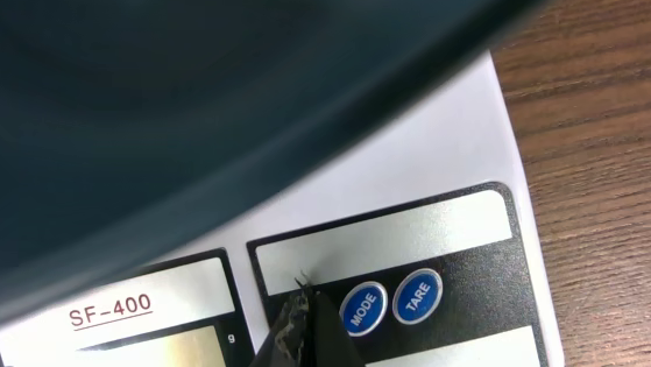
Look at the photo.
Depth-wise, the surface at (566, 139) or the surface at (93, 214): which comes first?
the surface at (93, 214)

Say which is nearer to the lens: the surface at (645, 92) or the surface at (309, 224).
the surface at (309, 224)

What depth would a depth sensor at the camera report for the surface at (9, 86)? (Unit: cm)
about 10.5 centimeters

Less than 4.6 centimeters between the lens and the surface at (511, 154)? (Y/N)
N

what is distance between the surface at (9, 86) and the surface at (245, 345)
(Unit: cm)
about 9.9 centimeters

What distance is the surface at (245, 345) from the camera at? (Unit: cm)
about 10.0 centimeters

